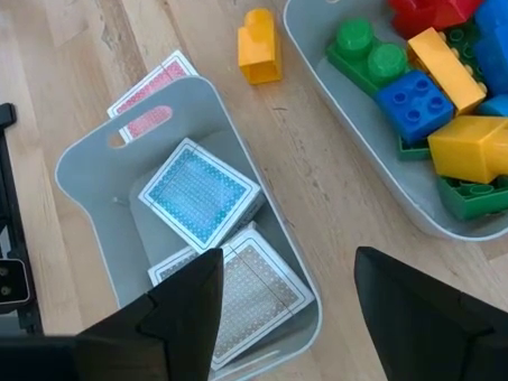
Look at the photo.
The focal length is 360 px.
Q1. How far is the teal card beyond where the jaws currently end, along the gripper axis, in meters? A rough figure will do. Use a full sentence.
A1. The forward offset of the teal card from the gripper's fingertips along the approach axis is 0.17 m.

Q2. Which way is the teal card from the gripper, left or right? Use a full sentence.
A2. The lateral correction needed for the teal card is to the left.

